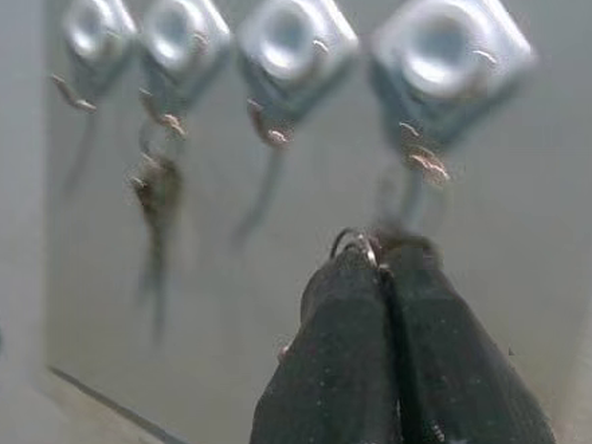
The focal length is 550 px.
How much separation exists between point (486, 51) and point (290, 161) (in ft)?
0.28

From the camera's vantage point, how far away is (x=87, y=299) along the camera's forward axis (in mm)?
320

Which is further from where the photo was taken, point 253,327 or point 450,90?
point 253,327

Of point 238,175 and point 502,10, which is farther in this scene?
point 238,175

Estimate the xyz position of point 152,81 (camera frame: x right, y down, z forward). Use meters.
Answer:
(-0.067, -0.066, 0.265)

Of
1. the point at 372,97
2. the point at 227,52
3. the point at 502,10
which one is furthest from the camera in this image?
the point at 227,52

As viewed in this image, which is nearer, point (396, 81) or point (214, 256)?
point (396, 81)

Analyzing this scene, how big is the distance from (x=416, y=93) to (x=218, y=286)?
12.5 cm

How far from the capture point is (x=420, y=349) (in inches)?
2.57

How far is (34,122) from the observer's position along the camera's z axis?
0.34m

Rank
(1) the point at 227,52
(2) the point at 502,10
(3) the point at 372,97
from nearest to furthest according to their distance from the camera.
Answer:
(2) the point at 502,10, (3) the point at 372,97, (1) the point at 227,52

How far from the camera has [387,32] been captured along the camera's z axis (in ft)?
0.62

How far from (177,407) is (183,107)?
148mm

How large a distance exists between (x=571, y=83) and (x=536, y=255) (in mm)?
52

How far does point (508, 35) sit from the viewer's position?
0.16 meters

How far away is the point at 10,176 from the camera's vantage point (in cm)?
36.3

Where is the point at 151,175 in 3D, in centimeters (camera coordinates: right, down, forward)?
(-7.0, -2.3, 27.2)

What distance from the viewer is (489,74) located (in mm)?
166

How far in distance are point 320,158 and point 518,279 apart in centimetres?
8.6

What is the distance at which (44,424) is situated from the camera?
373mm

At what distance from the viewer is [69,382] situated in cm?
34.7

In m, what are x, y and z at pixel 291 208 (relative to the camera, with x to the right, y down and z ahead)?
(-0.002, -0.006, 0.222)

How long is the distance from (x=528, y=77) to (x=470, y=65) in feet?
0.06
